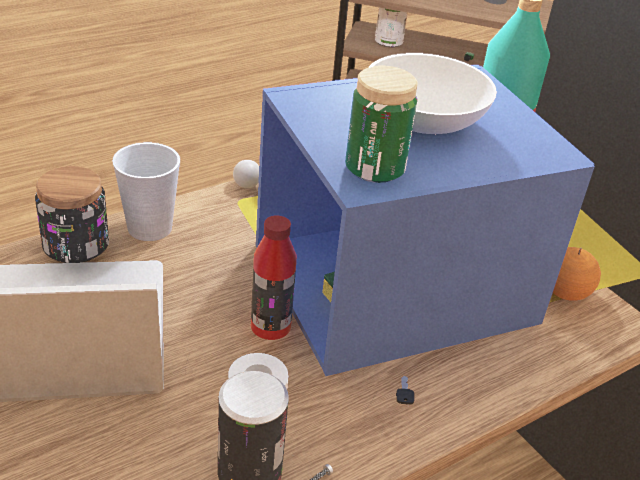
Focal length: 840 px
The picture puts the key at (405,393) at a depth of 972 millimetres.
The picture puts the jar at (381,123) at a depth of 833 millimetres.
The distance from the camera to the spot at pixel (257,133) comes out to 2902 millimetres.
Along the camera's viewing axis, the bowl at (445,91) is 1029 millimetres out.
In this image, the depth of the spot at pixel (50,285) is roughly 1055 millimetres.
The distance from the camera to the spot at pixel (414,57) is 1028 millimetres.
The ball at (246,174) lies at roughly 1252 millimetres from the camera.
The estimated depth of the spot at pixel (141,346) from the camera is 857 millimetres.
